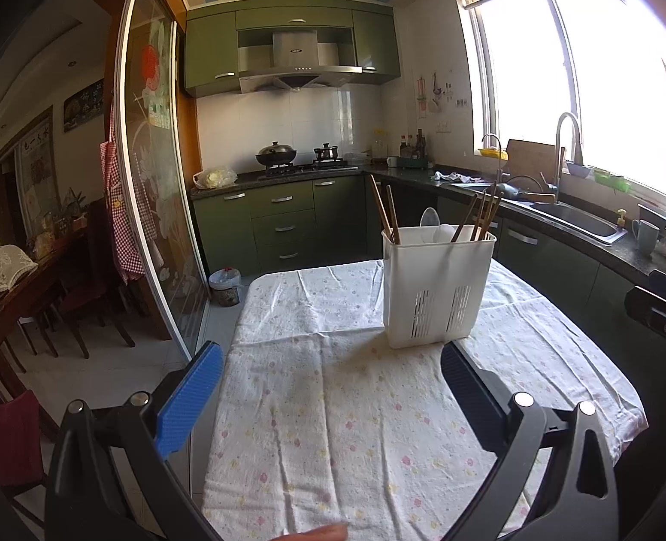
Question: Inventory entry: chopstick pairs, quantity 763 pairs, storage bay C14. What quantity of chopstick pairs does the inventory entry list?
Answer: 763 pairs

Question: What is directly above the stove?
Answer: A range hood

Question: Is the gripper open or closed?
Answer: The gripper is open.

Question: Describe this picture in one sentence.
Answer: A gripper reaches over a cloth-covered table holding a white utensil container, in a kitchen with green cabinets, a stove and a sink by a bright window.

Question: Need depth of the point @ column 430, row 218 from the camera. Measure in feet. Number only.
Answer: 1.1

